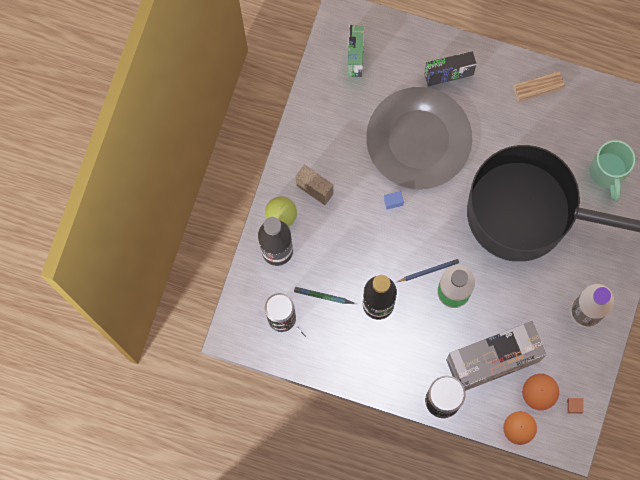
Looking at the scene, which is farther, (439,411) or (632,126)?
(632,126)

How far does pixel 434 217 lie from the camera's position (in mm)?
3037

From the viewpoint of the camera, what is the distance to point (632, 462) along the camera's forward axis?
3.544m

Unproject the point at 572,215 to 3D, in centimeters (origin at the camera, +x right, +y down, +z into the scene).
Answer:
(46.7, -4.5, 296.9)

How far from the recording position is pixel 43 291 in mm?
3637

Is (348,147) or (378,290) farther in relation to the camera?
(348,147)

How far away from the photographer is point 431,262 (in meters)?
3.020

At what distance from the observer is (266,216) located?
3.003 meters

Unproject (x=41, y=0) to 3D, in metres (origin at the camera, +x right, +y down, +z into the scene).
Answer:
(-0.654, -0.563, 3.774)

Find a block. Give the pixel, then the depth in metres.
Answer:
[393, 200], 3.011 metres

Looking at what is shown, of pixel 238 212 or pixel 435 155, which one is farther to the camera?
pixel 238 212

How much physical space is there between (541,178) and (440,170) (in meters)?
0.192

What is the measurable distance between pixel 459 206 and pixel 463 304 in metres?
0.191

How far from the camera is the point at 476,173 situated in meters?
2.935

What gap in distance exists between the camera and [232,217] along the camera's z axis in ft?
12.024

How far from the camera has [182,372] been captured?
359.6 cm

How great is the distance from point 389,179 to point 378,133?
93mm

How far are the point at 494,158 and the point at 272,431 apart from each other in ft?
3.066
